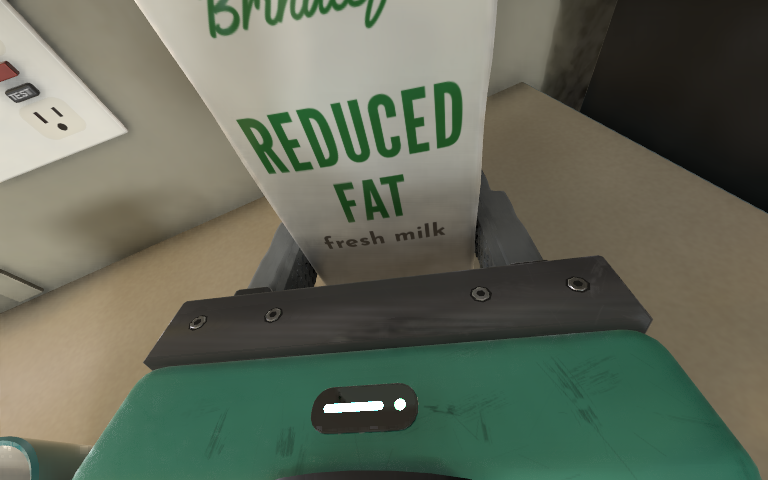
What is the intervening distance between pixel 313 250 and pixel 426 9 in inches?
3.24

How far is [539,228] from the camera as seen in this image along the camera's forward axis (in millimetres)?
289

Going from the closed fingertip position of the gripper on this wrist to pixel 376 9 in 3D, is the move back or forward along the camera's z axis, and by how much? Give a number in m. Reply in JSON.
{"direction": "back", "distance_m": 0.106}

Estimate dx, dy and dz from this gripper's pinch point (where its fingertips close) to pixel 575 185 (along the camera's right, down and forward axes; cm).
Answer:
(18.7, -3.0, 14.8)

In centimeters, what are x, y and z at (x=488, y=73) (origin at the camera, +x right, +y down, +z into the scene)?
(2.3, -3.6, 6.8)

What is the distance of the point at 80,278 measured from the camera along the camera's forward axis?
1.179 ft

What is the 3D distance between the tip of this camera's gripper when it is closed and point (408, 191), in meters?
0.07

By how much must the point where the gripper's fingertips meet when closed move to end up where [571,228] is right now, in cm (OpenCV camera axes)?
(16.6, 1.4, 12.0)

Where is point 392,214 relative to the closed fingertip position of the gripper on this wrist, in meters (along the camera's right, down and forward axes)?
(-0.001, 0.016, -0.063)

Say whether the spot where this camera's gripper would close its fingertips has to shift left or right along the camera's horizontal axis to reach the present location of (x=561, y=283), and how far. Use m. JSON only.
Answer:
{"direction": "right", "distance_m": 0.036}

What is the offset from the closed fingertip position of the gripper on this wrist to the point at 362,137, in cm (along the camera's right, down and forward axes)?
(-0.9, -0.1, -8.5)

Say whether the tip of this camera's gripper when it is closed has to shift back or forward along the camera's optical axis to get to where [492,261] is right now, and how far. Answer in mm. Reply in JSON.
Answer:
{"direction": "back", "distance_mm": 64}

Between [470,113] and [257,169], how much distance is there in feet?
0.19

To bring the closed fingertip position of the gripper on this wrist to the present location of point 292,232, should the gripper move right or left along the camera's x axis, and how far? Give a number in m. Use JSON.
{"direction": "left", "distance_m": 0.036}

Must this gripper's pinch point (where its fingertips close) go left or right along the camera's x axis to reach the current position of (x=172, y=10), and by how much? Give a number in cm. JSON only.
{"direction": "left", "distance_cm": 4.2}

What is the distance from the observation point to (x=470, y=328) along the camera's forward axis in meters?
0.07

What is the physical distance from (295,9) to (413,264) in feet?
0.29

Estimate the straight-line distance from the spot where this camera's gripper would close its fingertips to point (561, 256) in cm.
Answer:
18.6

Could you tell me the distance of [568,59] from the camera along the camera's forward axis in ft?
1.46

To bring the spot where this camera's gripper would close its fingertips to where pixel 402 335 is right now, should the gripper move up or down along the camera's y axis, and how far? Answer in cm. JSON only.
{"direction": "down", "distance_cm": 4.5}
